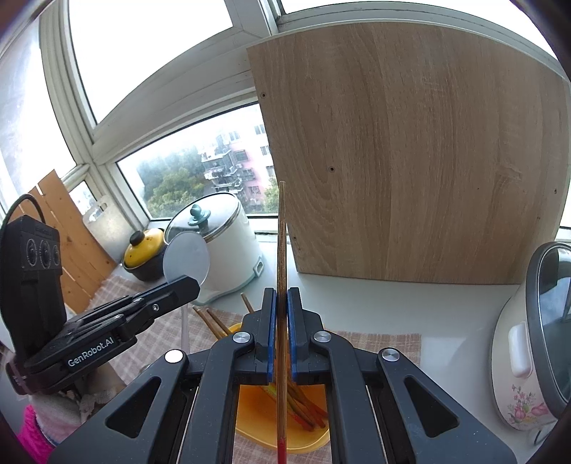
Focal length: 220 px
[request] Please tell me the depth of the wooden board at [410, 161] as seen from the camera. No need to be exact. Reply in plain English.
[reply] The distance from the camera to the wooden board at [410, 161] is 24 centimetres.
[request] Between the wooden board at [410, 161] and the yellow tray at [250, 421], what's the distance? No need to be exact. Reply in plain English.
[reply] Taking depth into account, the wooden board at [410, 161] and the yellow tray at [250, 421] are 38 centimetres apart.
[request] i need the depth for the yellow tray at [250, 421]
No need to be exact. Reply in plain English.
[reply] The photo places the yellow tray at [250, 421] at a depth of 19 centimetres.
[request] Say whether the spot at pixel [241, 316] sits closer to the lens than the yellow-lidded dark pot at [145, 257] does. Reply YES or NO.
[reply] YES
